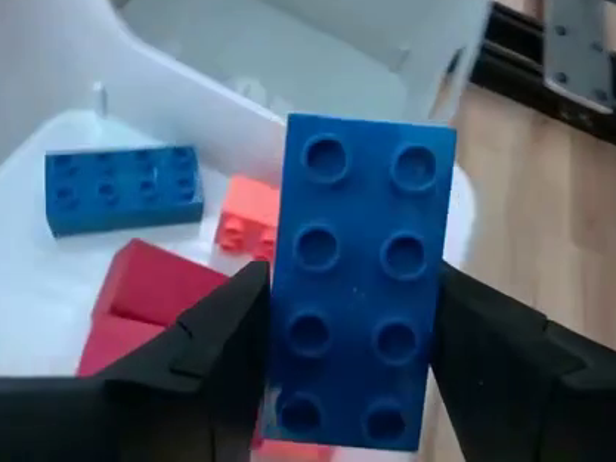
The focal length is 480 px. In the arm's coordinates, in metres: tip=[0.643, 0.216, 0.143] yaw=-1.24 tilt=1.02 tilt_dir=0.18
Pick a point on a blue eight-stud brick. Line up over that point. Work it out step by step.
Blue eight-stud brick: pixel (361, 270)
Going straight down, the gripper lands at: (342, 283)
Error right in the image ~ -0.002 m
Error up in the image ~ -0.007 m (measured parallel to the ground, though from here the point appears above the landing spot)
Image right, in the arm's axes = (cos(yaw), sin(yaw)) = (cos(-1.24), sin(-1.24)) = (0.325, -0.946)
Image up, in the arm's axes = (-sin(yaw), cos(yaw)) = (0.946, 0.325)
Move = error right * image right + error up * image up = -0.002 * (0.325, -0.946) + (-0.007) * (0.946, 0.325) = (-0.007, 0.000) m
New position = tip + move = (0.643, 0.216) + (-0.007, 0.000) = (0.636, 0.216) m
Distance to move = sqrt((-0.007)**2 + 0.000**2) = 0.007 m
Lined up to begin with (within 0.02 m)? 0.007 < 0.02, so yes
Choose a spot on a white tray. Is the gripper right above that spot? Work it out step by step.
White tray: pixel (0, 19)
Going straight down, the gripper lands at: (342, 283)
Error right in the image ~ -0.118 m
Error up in the image ~ 0.110 m
Image right, in the arm's axes = (cos(yaw), sin(yaw)) = (cos(-1.24), sin(-1.24)) = (0.325, -0.946)
Image up, in the arm's axes = (-sin(yaw), cos(yaw)) = (0.946, 0.325)
Move = error right * image right + error up * image up = -0.118 * (0.325, -0.946) + 0.110 * (0.946, 0.325) = (0.066, 0.147) m
New position = tip + move = (0.643, 0.216) + (0.066, 0.147) = (0.709, 0.363) m
Distance to move = sqrt(0.066**2 + 0.147**2) = 0.161 m
Lined up (within 0.02 m)? 0.161 >= 0.02, so no
